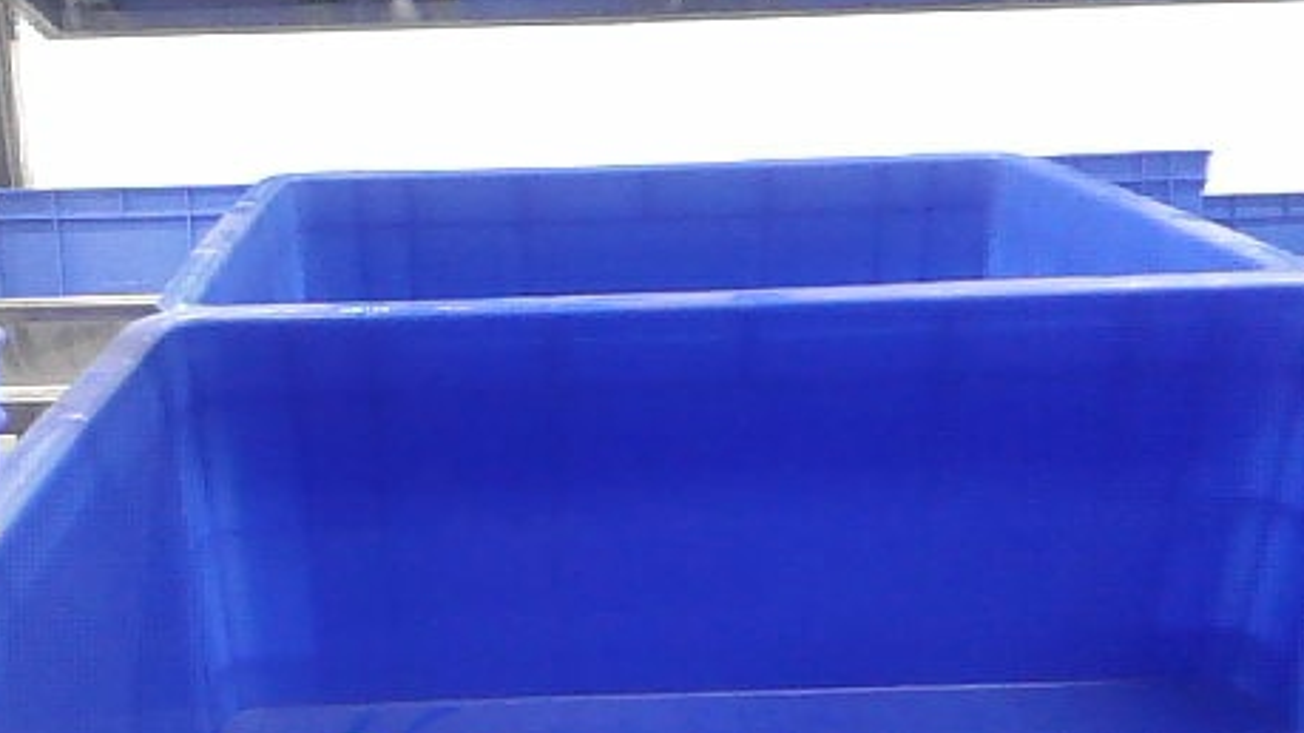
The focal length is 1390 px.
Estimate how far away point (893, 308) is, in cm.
48.5
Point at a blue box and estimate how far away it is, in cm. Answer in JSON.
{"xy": [919, 220], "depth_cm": 78.1}
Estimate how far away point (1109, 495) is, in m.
0.518
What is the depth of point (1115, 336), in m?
0.490
